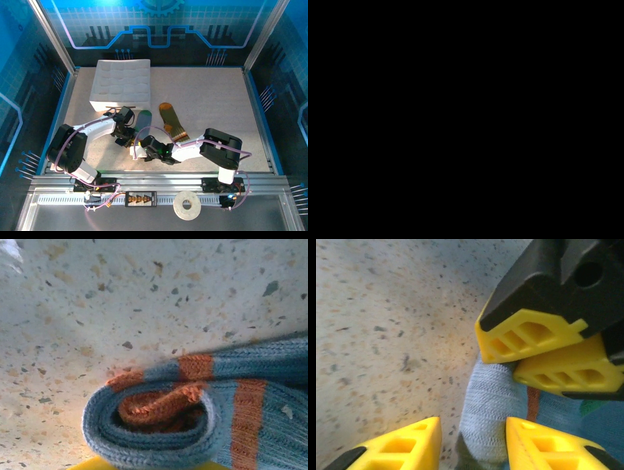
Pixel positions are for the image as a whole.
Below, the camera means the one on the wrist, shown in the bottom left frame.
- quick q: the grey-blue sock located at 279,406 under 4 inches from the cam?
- Yes
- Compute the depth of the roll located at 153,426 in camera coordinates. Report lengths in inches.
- 3 inches
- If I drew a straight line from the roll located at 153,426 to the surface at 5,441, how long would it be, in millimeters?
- 60 millimeters
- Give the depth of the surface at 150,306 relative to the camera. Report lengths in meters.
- 0.07 meters
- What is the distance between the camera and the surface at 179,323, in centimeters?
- 7 centimeters
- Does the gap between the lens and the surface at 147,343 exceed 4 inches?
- No
